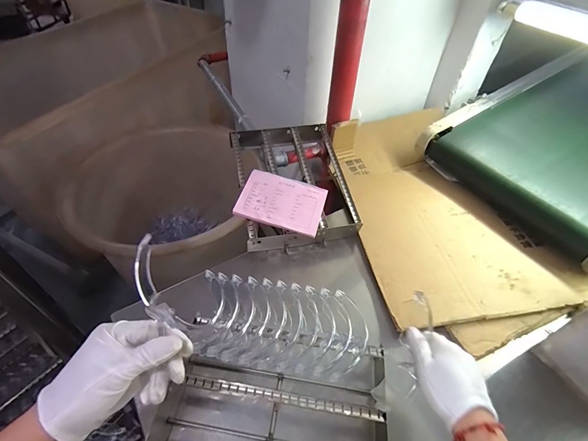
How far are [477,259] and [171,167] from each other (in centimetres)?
116.8

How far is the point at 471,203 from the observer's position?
2.582 feet

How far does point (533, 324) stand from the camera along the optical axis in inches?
23.15

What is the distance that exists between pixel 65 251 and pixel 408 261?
175.6 cm

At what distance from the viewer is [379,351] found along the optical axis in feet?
1.624

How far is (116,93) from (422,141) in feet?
3.498

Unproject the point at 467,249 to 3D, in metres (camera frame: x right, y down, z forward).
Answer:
(0.376, 0.064, 0.694)

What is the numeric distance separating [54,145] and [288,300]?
111.8 cm

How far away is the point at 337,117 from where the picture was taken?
81.2cm

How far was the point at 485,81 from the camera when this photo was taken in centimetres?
99.6

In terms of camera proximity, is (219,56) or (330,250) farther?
(219,56)

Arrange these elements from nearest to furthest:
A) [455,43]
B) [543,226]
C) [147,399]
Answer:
[147,399]
[543,226]
[455,43]

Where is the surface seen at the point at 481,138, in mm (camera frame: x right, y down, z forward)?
(474, -207, 813)

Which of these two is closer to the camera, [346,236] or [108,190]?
[346,236]

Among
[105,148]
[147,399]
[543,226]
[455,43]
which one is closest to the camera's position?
[147,399]

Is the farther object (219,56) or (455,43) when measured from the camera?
(219,56)

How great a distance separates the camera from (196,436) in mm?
469

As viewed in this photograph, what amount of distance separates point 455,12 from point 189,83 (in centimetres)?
108.7

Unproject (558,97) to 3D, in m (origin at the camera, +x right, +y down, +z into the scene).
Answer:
(0.740, -0.344, 0.901)

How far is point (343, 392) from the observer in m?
0.506

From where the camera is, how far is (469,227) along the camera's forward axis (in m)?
0.734

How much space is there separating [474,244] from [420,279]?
17.2 cm

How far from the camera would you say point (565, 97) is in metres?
0.900
